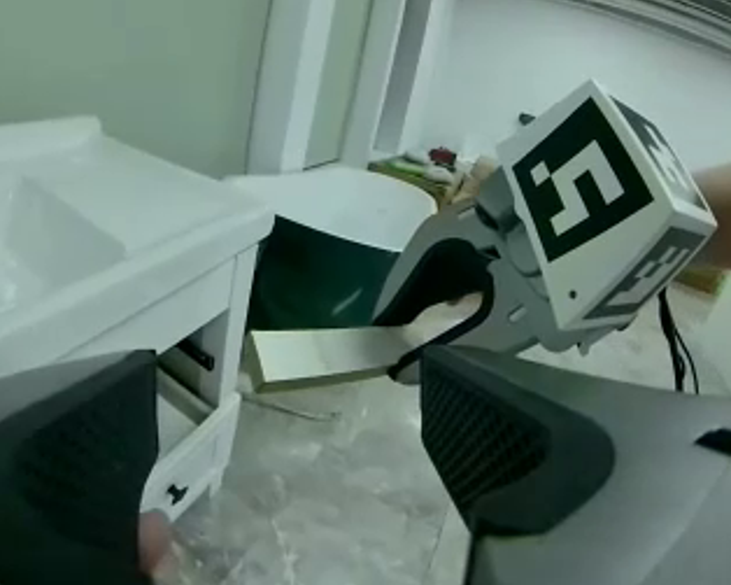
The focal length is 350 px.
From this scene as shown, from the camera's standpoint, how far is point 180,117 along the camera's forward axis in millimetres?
916

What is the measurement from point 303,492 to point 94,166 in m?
0.940

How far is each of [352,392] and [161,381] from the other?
0.757 meters

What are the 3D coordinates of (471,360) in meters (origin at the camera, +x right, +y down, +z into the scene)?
(0.026, 0.017, 0.089)

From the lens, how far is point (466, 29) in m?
3.153

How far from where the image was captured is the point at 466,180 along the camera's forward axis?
2.163m

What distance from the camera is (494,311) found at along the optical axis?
19.7 cm

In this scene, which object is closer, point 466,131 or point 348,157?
point 348,157

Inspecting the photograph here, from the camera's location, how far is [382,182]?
1772 mm

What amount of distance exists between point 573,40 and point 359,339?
14.506 ft

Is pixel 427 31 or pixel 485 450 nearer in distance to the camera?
pixel 485 450

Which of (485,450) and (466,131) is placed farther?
(466,131)

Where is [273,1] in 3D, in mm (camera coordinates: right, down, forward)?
(-326, -1089, 995)

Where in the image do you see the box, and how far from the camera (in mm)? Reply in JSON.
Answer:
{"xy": [317, 357], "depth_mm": 200}

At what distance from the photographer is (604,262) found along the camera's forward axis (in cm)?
12.4

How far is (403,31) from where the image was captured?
241.6 centimetres

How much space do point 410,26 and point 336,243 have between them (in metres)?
2.668

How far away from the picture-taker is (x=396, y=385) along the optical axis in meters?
1.374
